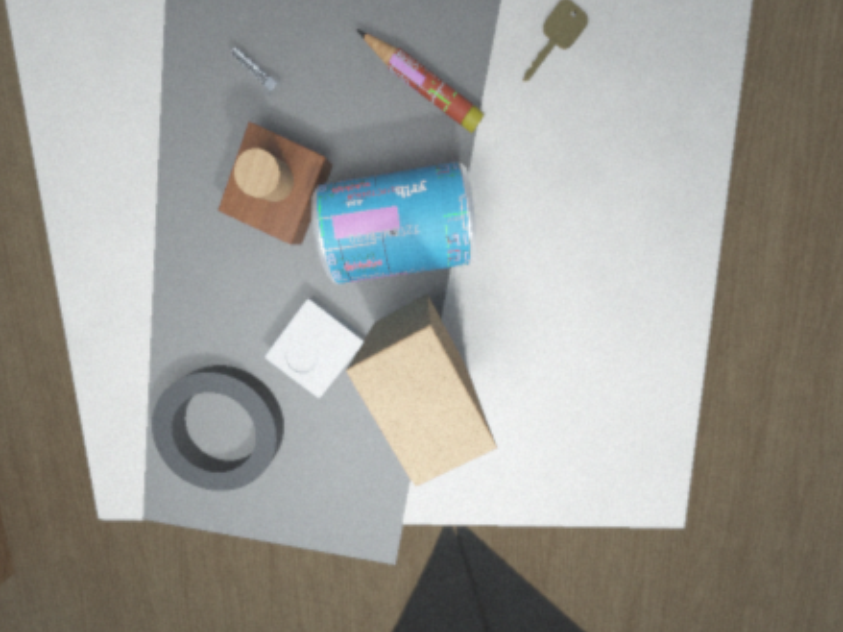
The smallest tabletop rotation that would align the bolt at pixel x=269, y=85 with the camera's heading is 47 degrees.
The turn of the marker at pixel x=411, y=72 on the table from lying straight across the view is 36 degrees.
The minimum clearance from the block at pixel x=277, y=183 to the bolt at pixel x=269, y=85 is 1.0 inches.
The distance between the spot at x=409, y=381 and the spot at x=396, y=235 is 4.4 inches.
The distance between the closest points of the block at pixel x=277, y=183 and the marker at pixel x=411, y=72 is 3.2 inches.
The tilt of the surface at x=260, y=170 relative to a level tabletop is 0 degrees.
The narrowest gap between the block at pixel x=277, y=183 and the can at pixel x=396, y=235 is 0.2 inches.
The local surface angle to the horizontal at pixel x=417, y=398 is 0 degrees.
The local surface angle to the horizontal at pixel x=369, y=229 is 3 degrees.
